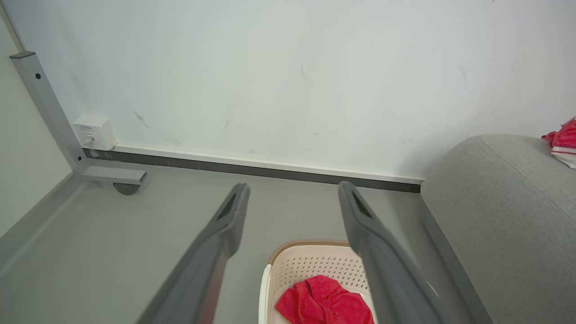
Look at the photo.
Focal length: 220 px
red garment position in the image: (324, 306)
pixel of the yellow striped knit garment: Not in view.
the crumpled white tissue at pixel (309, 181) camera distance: Not in view.
